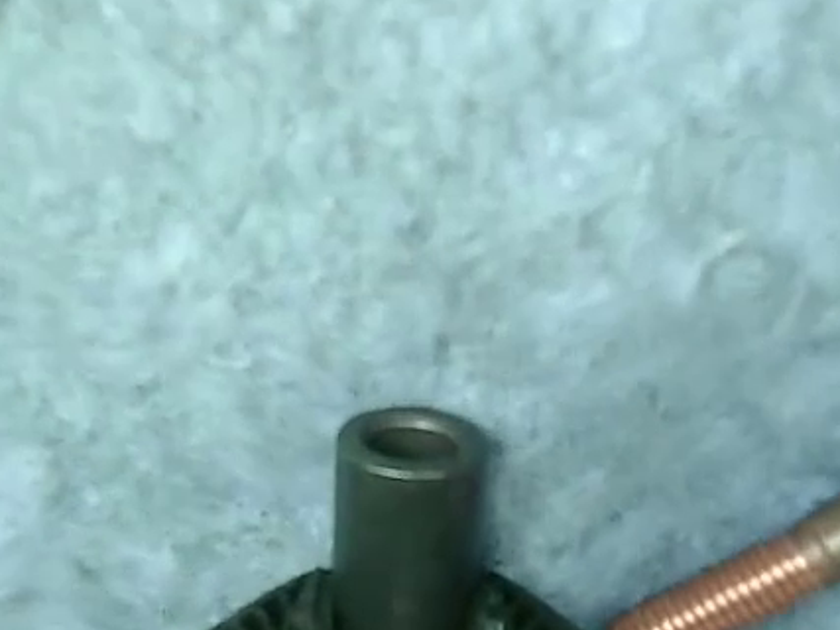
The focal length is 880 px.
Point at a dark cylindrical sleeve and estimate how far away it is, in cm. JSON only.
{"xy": [408, 544], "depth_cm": 9.8}
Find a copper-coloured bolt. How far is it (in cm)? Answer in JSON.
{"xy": [811, 556], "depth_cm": 10.6}
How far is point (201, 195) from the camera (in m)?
0.100
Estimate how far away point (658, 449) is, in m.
0.108
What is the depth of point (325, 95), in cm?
9.5
